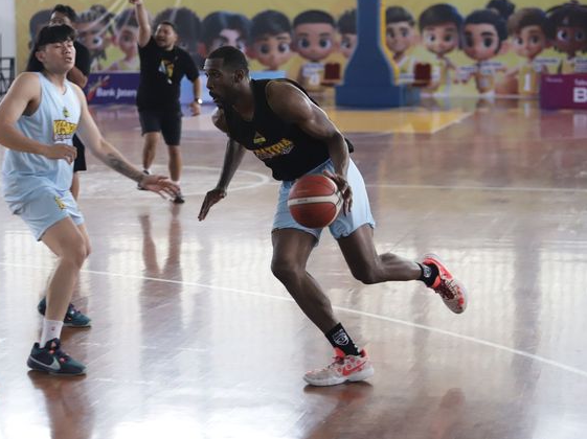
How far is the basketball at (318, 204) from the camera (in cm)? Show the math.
Opposite edges: (287, 201), (343, 201)
True size ≈ 26.0 cm
Apparent size = 343 - 287 = 56 px
Focal length ≈ 1170 px
Depth = focal length × true size / apparent size = 1170 × 26.0 / 56 = 543.2 cm
